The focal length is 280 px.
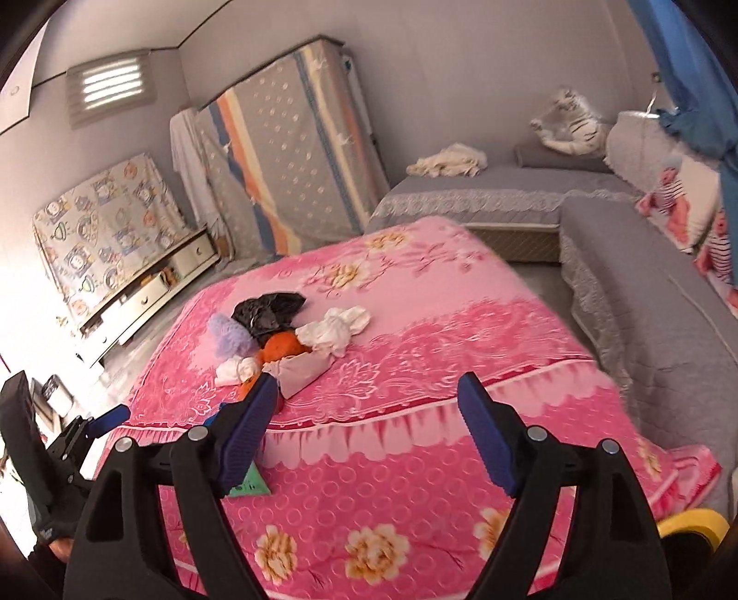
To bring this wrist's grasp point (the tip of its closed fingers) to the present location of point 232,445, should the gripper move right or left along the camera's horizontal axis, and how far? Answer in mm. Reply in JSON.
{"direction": "left", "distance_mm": 42}

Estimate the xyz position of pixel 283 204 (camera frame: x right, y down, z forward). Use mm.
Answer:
(-705, -782, 2169)

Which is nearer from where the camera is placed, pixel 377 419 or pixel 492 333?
pixel 377 419

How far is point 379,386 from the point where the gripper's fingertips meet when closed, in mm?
174

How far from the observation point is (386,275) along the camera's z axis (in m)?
0.48

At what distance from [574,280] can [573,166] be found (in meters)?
1.16

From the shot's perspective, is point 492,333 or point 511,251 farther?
point 511,251

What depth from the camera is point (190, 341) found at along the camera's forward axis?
477 millimetres

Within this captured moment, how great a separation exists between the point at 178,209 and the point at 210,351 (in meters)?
2.87

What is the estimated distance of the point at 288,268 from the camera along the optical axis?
2.077 ft

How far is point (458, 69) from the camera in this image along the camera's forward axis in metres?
1.49

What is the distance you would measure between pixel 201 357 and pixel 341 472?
345mm

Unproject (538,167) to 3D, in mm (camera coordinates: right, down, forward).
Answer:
(1117, -876, 1491)

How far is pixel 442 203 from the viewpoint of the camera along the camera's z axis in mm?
1293

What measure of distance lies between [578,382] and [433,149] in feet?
7.12

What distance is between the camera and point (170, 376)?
0.40 metres

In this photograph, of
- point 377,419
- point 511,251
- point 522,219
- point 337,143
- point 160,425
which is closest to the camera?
point 377,419

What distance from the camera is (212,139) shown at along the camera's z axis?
2001 mm

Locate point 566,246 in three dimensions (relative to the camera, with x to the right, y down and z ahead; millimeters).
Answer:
(802, -216, 939)

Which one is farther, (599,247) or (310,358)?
(599,247)

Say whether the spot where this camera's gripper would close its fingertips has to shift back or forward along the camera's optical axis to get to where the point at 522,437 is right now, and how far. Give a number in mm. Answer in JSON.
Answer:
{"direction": "back", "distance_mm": 59}

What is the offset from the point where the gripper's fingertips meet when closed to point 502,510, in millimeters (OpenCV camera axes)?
(95, 115, 16)

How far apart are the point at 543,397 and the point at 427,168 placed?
1724mm

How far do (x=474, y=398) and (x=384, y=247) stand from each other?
0.51 metres

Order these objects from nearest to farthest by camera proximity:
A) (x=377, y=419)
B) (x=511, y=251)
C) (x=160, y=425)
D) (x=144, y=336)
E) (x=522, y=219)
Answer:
(x=377, y=419)
(x=160, y=425)
(x=522, y=219)
(x=511, y=251)
(x=144, y=336)

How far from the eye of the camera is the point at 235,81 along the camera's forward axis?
162.3 cm

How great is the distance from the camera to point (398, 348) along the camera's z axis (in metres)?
0.34
